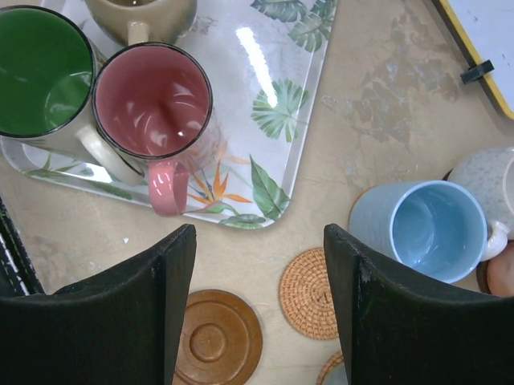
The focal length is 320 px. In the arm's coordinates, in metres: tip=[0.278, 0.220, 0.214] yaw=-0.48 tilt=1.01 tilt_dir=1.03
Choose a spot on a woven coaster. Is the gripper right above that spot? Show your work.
Woven coaster: at (303, 290)
Going straight down, the gripper lands at: (245, 231)
Gap right in the picture ≈ 0.063 m
Gap up in the picture ≈ -0.065 m
Picture right, in the arm's axes = (cos(yaw), sin(yaw)) = (cos(-0.48), sin(-0.48)) = (0.887, -0.462)
Picture up, in the arm's axes = (-sin(yaw), cos(yaw)) = (0.462, 0.887)
Move = gap right × picture right + gap up × picture up = 0.063 × (0.887, -0.462) + (-0.065) × (0.462, 0.887) = (0.026, -0.087) m
Goal = tip + move = (0.278, 0.220) + (0.026, -0.087) = (0.304, 0.133) m
Distance to move = √(0.026² + (-0.087)²) = 0.091 m
Lined up (within 0.02 m)? 0.091 ≥ 0.02, so no
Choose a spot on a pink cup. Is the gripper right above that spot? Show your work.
Pink cup: at (152, 95)
Going straight down, the gripper lands at: (245, 231)
Gap right in the picture ≈ -0.093 m
Gap up in the picture ≈ 0.132 m
Picture right, in the arm's axes = (cos(yaw), sin(yaw)) = (cos(-0.48), sin(-0.48)) = (0.887, -0.462)
Picture up, in the arm's axes = (-sin(yaw), cos(yaw)) = (0.462, 0.887)
Move = gap right × picture right + gap up × picture up = -0.093 × (0.887, -0.462) + 0.132 × (0.462, 0.887) = (-0.022, 0.160) m
Goal = tip + move = (0.278, 0.220) + (-0.022, 0.160) = (0.256, 0.380) m
Distance to move = √((-0.022)² + 0.160²) = 0.162 m
Lined up (within 0.02 m)? 0.162 ≥ 0.02, so no
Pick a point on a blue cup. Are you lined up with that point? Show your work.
Blue cup: at (427, 224)
Going straight down, the gripper lands at: (245, 231)
Gap right in the picture ≈ 0.203 m
Gap up in the picture ≈ 0.005 m
Picture right, in the arm's axes = (cos(yaw), sin(yaw)) = (cos(-0.48), sin(-0.48)) = (0.887, -0.462)
Picture up, in the arm's axes = (-sin(yaw), cos(yaw)) = (0.462, 0.887)
Move = gap right × picture right + gap up × picture up = 0.203 × (0.887, -0.462) + 0.005 × (0.462, 0.887) = (0.182, -0.089) m
Goal = tip + move = (0.278, 0.220) + (0.182, -0.089) = (0.460, 0.131) m
Distance to move = √(0.182² + (-0.089)²) = 0.203 m
Lined up (within 0.02 m)? 0.203 ≥ 0.02, so no
